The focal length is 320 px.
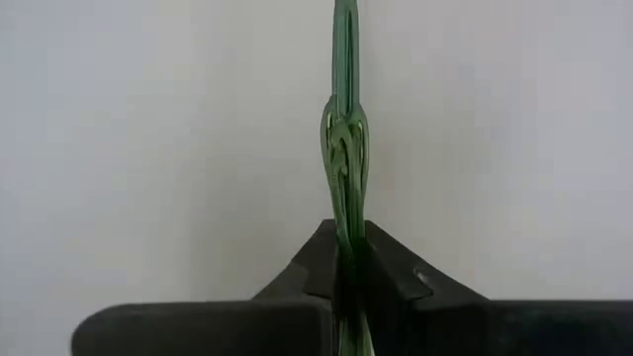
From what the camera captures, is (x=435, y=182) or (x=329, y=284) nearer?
(x=329, y=284)

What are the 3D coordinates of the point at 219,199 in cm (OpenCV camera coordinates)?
(-4.6, 0.8, 14.5)

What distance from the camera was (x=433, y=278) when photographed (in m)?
0.07

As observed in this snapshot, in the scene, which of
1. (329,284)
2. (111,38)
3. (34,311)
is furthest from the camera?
(34,311)

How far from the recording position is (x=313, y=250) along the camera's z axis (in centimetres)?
8.1

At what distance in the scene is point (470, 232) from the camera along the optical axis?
15.5 cm

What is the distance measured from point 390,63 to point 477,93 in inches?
1.63

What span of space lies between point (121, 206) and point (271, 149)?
0.239 feet

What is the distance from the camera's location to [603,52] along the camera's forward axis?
14.0 centimetres

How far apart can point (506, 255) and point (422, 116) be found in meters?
0.08

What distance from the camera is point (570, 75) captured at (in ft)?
0.46

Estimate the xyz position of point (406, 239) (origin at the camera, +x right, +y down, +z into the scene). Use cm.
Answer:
(4.2, 2.8, 15.3)

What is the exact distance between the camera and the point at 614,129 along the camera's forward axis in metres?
0.15

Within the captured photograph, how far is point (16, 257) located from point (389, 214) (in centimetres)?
17.3

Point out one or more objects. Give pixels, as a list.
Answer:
- thin green stem (340, 148)

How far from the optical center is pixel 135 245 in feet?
0.48

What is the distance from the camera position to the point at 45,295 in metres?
0.15

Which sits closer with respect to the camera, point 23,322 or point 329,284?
point 329,284
